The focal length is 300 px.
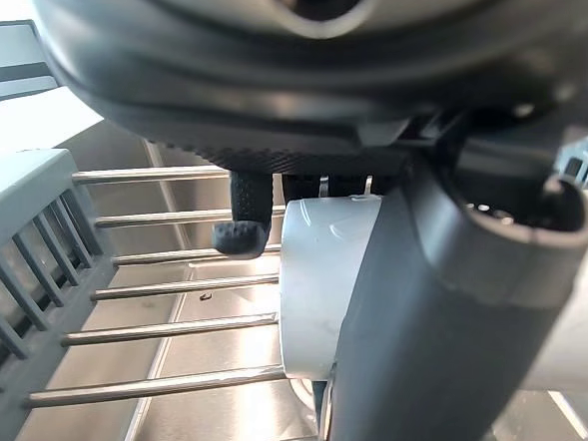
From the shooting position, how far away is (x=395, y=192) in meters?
0.06

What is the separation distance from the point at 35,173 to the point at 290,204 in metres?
0.15

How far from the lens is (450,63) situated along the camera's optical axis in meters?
0.04

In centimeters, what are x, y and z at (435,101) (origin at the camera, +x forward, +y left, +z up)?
(4.5, -2.2, 1.8)

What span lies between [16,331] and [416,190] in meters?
0.18

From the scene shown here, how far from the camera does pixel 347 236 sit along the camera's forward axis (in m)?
0.09

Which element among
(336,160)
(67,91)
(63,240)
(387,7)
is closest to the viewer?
(387,7)

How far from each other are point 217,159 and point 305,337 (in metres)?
0.06

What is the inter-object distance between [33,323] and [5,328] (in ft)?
0.06

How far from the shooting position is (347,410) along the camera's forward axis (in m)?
0.07

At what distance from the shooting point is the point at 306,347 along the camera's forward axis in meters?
0.09

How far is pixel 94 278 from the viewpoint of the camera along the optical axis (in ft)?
0.64

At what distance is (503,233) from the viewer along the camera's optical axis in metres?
0.04

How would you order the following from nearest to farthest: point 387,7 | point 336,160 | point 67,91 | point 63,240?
point 387,7 < point 336,160 < point 63,240 < point 67,91

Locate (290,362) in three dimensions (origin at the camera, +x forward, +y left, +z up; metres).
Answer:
(0.090, 0.001, -0.044)

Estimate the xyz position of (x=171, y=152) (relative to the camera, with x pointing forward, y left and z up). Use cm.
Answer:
(32.9, 12.6, 7.0)

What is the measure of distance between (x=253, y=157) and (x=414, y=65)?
1.43 inches

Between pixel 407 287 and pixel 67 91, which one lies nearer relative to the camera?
pixel 407 287

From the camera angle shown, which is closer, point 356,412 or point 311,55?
point 311,55

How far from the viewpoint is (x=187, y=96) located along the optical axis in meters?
0.05

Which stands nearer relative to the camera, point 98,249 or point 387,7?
point 387,7

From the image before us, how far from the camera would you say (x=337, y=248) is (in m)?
0.09

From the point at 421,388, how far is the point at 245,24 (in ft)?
0.22
